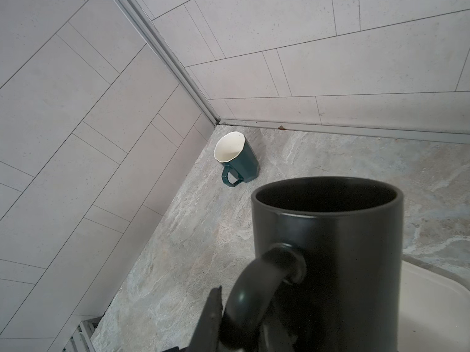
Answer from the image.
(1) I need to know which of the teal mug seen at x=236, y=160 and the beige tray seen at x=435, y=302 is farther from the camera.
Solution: The teal mug.
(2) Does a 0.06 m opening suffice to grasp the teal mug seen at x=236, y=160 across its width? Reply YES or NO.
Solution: NO.
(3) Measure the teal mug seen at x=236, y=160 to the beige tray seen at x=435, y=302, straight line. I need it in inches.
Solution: 15.3 in.
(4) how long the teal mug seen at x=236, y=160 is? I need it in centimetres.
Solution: 12.1 cm.
